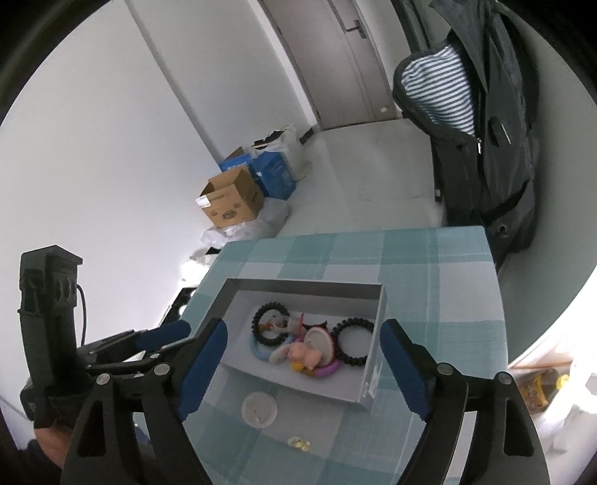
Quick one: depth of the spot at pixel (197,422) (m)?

The spot at pixel (197,422) sits about 0.199 meters away.

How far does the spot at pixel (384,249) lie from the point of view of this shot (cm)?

The camera is 28.3 centimeters from the spot at pixel (384,249).

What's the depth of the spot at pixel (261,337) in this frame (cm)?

Maybe 24.4 centimeters.

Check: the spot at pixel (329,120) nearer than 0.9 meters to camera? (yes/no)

no

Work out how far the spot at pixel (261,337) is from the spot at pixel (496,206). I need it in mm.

Looks like 367 millimeters.

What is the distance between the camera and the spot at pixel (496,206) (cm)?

24.3 centimeters.

